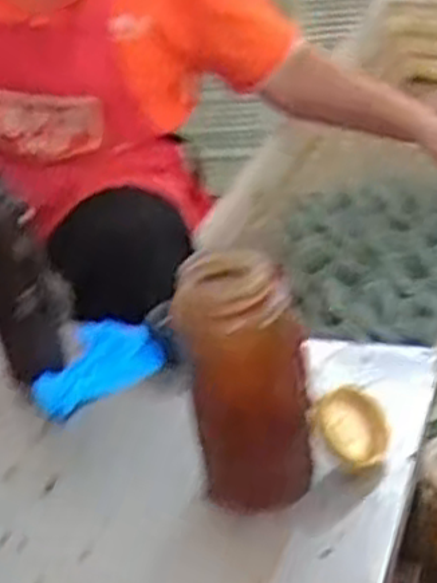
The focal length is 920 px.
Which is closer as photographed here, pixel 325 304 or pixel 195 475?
pixel 195 475

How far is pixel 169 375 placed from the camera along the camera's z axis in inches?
33.21

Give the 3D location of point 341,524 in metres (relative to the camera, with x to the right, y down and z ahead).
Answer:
(0.092, 0.175, 0.678)

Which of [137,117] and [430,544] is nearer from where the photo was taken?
[430,544]

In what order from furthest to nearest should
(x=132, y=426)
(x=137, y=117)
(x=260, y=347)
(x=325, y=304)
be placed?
(x=137, y=117) > (x=325, y=304) > (x=132, y=426) > (x=260, y=347)

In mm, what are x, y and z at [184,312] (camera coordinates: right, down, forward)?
(-23, 15, 635)

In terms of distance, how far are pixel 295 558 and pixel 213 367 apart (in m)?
0.150

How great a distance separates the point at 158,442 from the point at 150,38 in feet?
1.982

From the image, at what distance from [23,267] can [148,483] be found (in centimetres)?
23.7

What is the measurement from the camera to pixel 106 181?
1.274 meters

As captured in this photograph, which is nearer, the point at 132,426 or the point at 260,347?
the point at 260,347

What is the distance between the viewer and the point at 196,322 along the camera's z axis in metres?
0.639

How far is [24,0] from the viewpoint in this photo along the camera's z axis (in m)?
1.281

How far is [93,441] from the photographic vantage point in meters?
0.809

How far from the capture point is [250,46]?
125.7 cm

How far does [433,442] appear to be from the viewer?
3.146ft

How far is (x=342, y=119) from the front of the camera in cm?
125.6

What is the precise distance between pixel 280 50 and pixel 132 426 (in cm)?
66.3

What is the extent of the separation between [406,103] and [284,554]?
731mm

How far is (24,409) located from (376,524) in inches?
14.02

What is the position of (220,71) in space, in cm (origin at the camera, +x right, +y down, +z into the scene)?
(0.3, -30.1, 130.4)

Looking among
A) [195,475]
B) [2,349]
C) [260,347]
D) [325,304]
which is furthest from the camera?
[325,304]

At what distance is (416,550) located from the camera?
938mm
